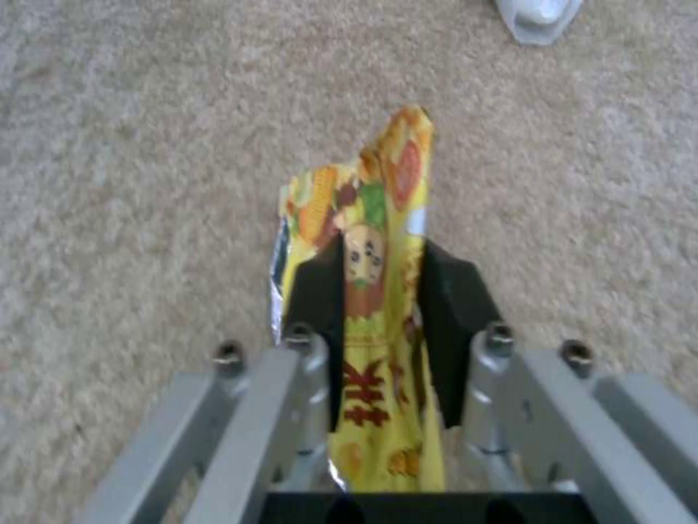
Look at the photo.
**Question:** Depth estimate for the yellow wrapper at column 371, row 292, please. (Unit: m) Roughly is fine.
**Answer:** Maybe 0.13 m.

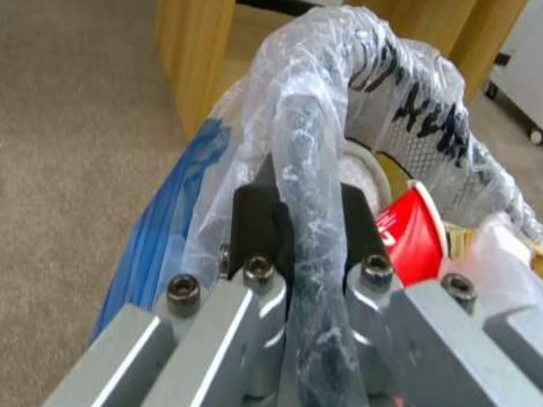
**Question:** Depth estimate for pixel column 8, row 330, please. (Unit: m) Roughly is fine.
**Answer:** Maybe 0.41 m.

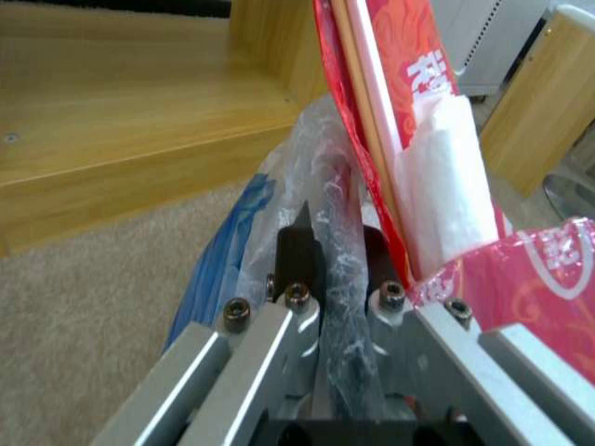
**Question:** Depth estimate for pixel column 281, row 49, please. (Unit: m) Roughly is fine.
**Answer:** Maybe 0.70 m.

